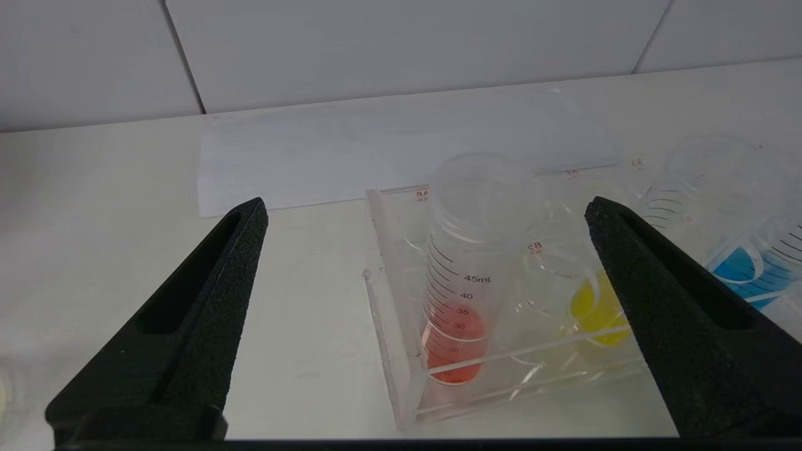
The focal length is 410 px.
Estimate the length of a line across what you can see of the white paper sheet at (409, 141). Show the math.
True size ≈ 31.1 cm
Endpoints: (198, 169), (588, 118)
Size in pixels = √((588 − 198)² + (169 − 118)²) = 393 px
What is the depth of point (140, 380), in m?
0.063
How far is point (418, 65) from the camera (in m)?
0.341
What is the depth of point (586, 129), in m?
0.332
